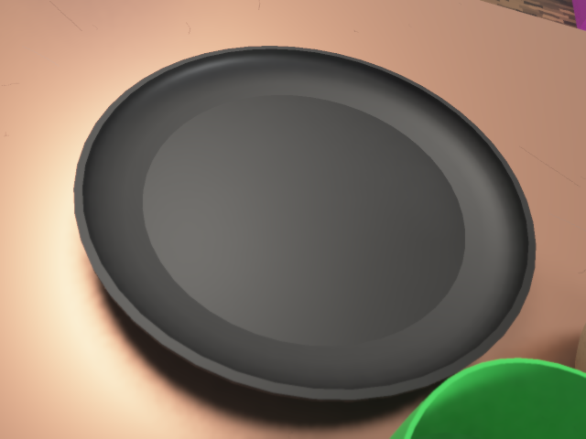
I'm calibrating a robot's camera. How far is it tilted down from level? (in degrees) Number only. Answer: 50
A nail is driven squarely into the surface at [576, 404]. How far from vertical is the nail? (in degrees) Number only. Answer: 89
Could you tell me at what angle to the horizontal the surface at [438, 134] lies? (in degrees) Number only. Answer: 24
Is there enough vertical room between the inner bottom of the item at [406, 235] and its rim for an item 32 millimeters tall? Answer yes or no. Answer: no
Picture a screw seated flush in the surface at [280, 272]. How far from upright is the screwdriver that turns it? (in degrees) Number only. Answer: 0
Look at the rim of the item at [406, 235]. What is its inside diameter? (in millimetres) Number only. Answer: 254
